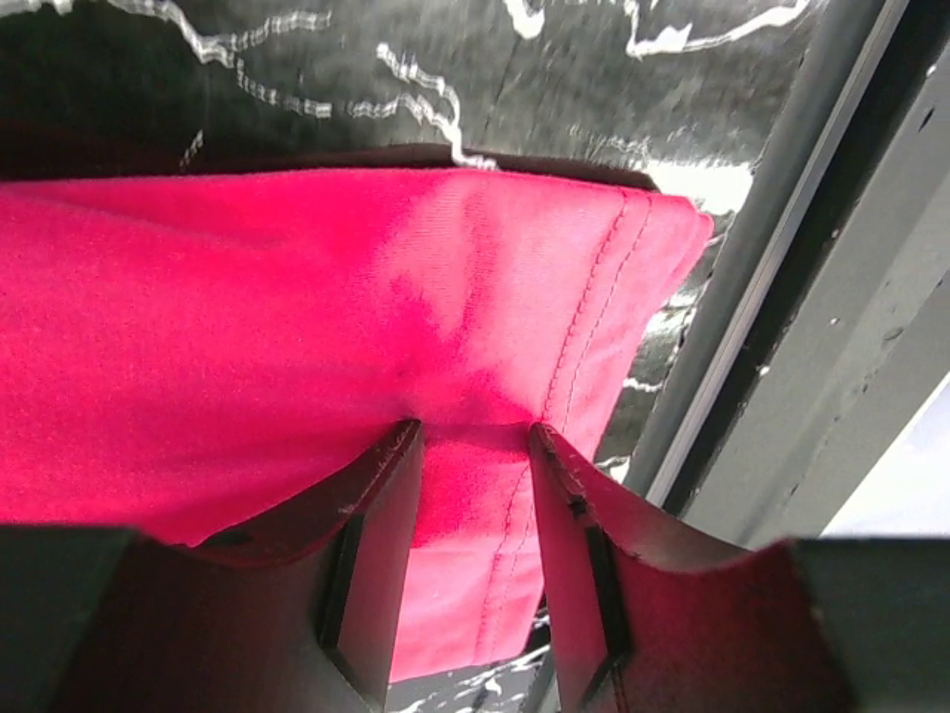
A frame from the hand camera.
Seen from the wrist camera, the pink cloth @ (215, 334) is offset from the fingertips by 2 inches left.
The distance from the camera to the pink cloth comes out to 4 inches.
